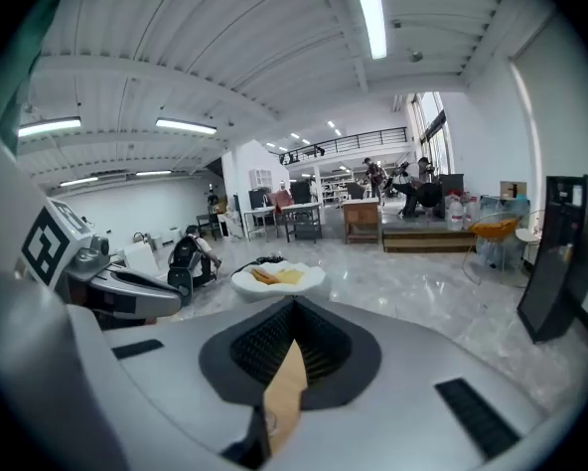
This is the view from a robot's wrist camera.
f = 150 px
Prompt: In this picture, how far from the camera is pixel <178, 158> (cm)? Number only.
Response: 402

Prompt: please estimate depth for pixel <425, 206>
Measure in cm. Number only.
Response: 253

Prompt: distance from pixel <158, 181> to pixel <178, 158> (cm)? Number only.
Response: 167

